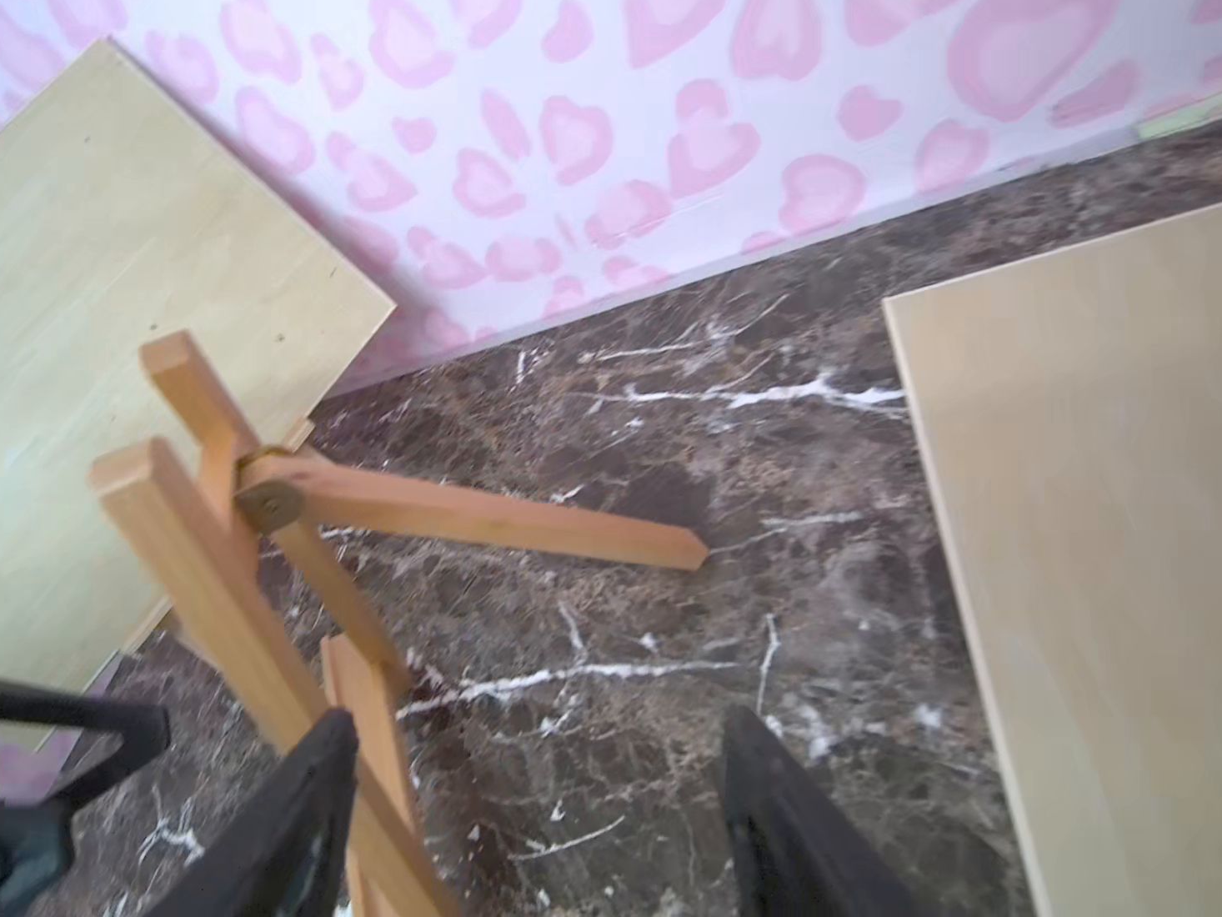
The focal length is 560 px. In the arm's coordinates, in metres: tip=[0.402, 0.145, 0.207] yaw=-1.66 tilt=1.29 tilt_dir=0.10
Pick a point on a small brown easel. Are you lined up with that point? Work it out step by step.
Small brown easel: pixel (190, 526)
Spot straight below the gripper: (819, 886)
Error right in the picture ≈ -0.083 m
Error up in the picture ≈ 0.051 m
Picture right, in the arm's axes = (cos(yaw), sin(yaw)) = (cos(-1.66), sin(-1.66)) = (-0.089, -0.996)
Picture up, in the arm's axes = (-sin(yaw), cos(yaw)) = (0.996, -0.089)
Move = error right · picture right + error up · picture up = -0.083 · (-0.089, -0.996) + 0.051 · (0.996, -0.089) = (0.058, 0.078) m
New position = tip + move = (0.402, 0.145) + (0.058, 0.078) = (0.460, 0.223) m
Distance to move = √(0.058² + 0.078²) = 0.097 m
Lined up (within 0.02 m)? 0.097 ≥ 0.02, so no
